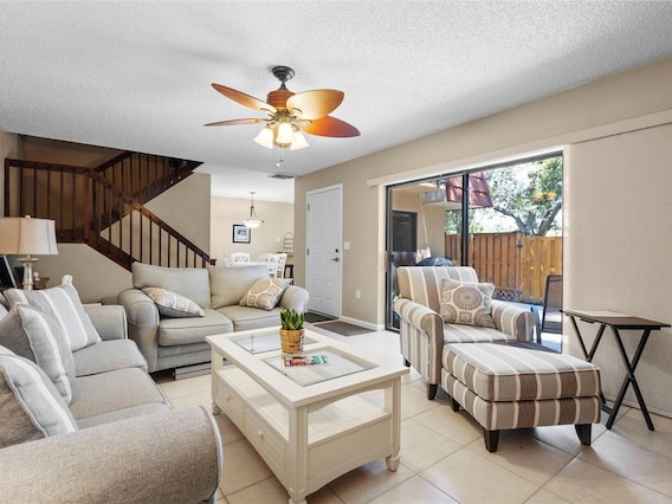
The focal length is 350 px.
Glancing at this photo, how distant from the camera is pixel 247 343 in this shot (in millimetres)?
2191

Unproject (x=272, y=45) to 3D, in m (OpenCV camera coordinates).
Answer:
(-0.39, -1.29, 2.18)

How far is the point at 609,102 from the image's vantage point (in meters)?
2.52

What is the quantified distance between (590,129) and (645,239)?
89 centimetres

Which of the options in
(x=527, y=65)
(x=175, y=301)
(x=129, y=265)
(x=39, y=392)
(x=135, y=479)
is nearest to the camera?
(x=135, y=479)

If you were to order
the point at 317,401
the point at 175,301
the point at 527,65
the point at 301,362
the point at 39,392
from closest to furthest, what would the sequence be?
1. the point at 39,392
2. the point at 317,401
3. the point at 301,362
4. the point at 527,65
5. the point at 175,301

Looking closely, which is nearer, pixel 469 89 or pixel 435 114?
pixel 469 89

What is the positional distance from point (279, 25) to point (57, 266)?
3943mm

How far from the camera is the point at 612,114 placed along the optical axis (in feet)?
8.21

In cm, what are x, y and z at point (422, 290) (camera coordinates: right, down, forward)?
(74, 33, 295)

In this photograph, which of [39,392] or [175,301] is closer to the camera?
[39,392]

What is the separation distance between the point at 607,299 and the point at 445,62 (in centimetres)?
206

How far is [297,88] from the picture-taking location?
2.79 m

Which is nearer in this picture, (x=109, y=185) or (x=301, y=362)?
(x=301, y=362)

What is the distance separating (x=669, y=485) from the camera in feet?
5.15

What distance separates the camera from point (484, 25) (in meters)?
1.97

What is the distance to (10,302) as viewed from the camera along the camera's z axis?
1799mm

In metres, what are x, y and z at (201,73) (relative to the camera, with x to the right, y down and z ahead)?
(-0.98, -1.30, 2.56)

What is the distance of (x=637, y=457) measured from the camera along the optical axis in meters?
1.78

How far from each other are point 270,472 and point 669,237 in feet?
9.16

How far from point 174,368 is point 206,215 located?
3.88m

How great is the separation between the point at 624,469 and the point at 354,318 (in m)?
3.37

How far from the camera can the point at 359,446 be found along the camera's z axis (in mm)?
1570
